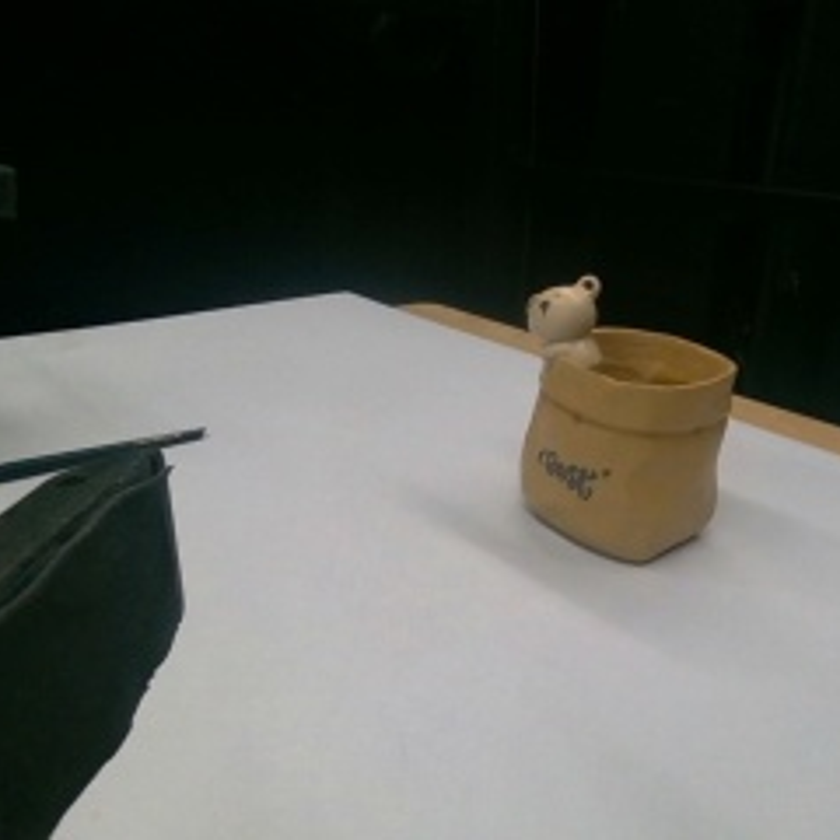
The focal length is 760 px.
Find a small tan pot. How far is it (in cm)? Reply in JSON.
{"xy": [624, 428], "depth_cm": 28.8}
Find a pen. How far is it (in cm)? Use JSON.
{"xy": [12, 470], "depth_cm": 35.4}
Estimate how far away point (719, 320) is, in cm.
160.4
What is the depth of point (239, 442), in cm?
40.6
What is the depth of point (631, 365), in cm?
34.6
